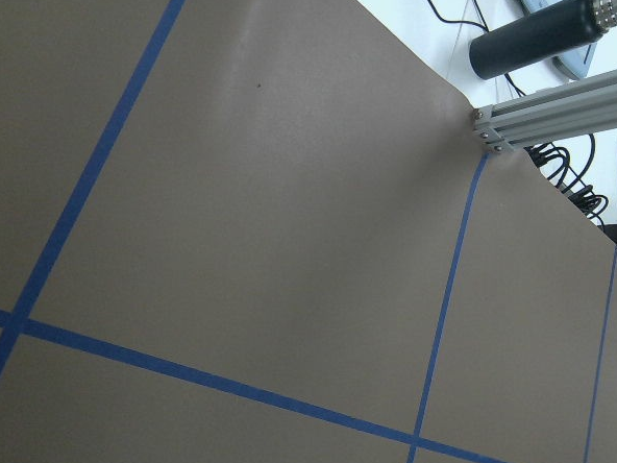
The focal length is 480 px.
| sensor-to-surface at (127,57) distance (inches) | 14.3 |
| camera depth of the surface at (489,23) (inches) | 32.7 |
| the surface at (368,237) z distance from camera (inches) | 19.4 |
